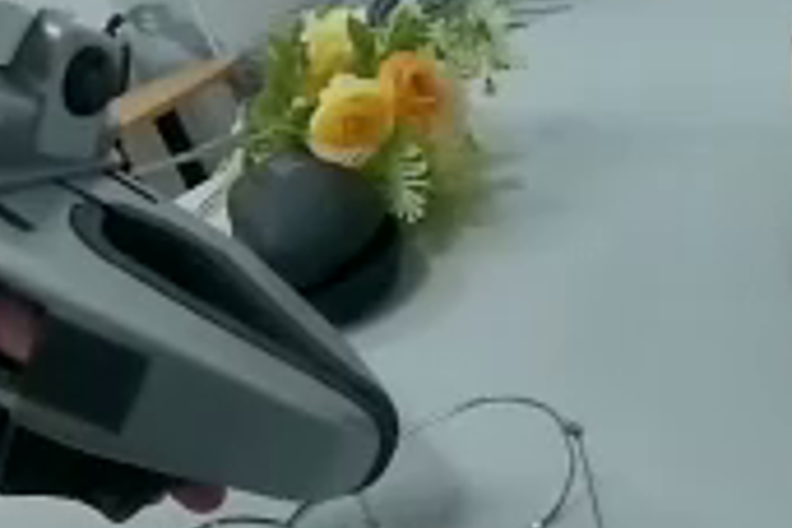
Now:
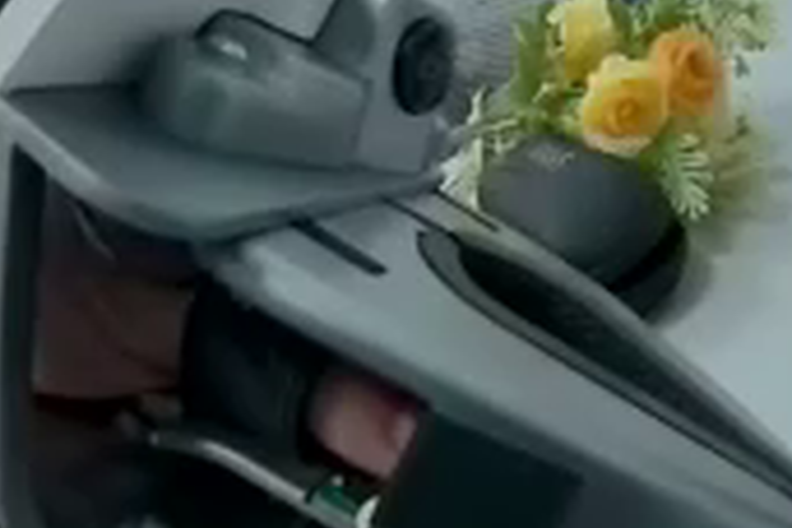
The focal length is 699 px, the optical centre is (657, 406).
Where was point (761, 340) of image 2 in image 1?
[457, 325]
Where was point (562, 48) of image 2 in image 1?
[310, 66]
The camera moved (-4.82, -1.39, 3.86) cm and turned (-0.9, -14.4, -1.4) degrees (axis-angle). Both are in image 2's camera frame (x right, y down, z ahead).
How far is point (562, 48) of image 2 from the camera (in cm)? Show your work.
Same point in image 1: (310, 66)
Lens distortion: too large to triangulate
Depth by eye ~ 34.2 cm
